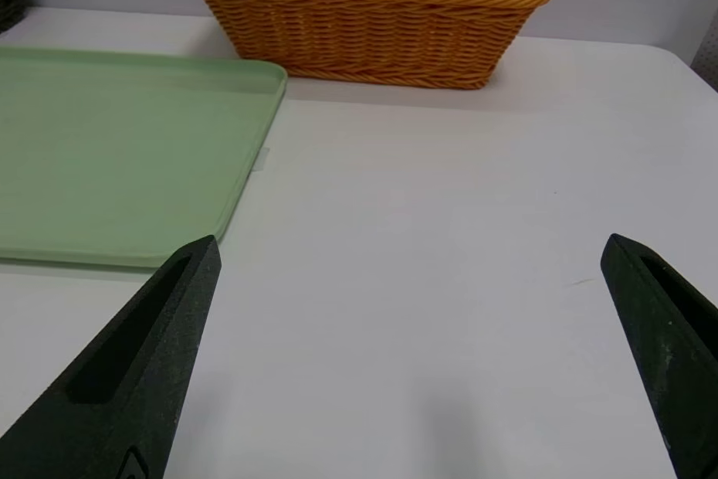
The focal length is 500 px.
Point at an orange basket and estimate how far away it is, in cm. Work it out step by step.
Location: (411, 39)
Opposite edges: (230, 40), (512, 40)
Apparent span = 512 − 230 = 282 px
Actual span ≈ 23.8 cm
Depth = focal length × actual span / apparent span = 500 × 23.8 / 282 = 42.2 cm
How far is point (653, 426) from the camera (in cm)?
20.7
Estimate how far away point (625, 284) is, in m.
0.11
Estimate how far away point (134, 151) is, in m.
0.35
